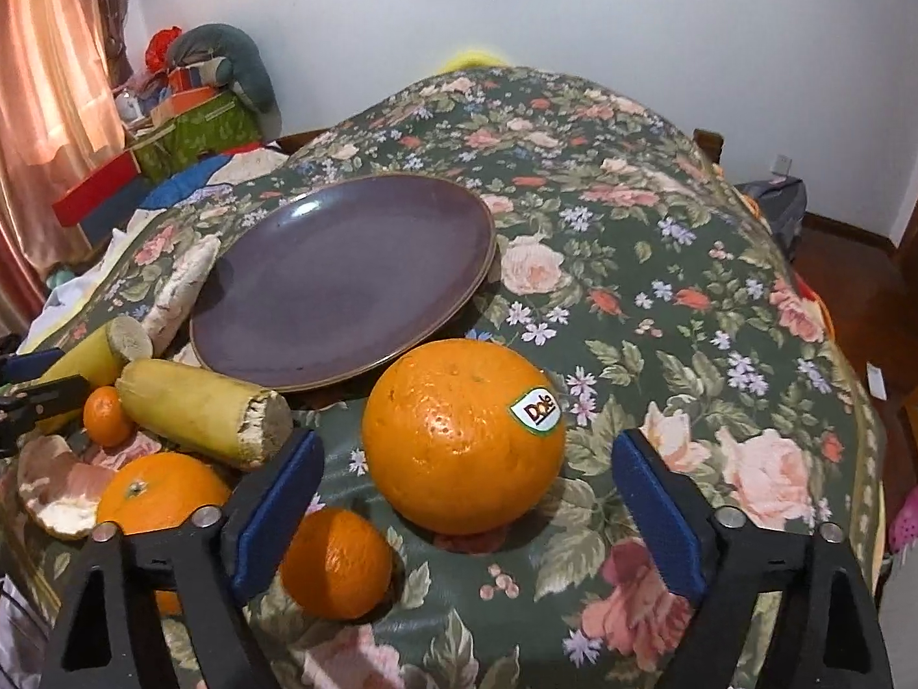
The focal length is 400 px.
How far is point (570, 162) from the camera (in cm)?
36.5
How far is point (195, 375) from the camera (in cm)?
14.6
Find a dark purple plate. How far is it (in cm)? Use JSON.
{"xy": [356, 270], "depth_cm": 23.5}
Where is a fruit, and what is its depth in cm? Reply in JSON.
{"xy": [461, 422], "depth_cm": 10.8}
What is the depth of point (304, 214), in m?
0.282
